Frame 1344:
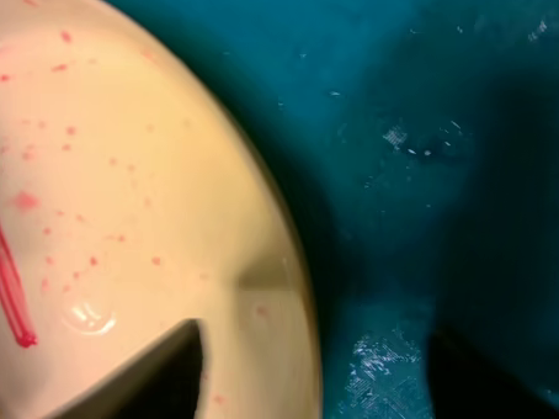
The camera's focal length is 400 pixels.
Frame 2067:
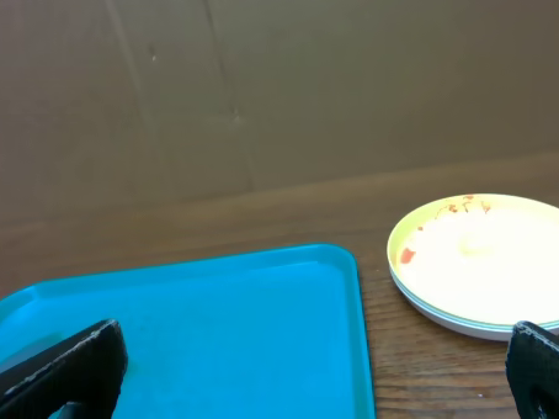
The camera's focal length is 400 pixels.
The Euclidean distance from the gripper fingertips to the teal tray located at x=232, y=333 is 289 millimetres.
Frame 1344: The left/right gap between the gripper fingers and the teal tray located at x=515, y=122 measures 41 millimetres to the right.
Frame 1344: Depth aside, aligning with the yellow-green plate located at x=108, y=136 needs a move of 57 millimetres to the left and 40 millimetres up.
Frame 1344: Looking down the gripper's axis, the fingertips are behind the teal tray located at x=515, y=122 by 7 millimetres.
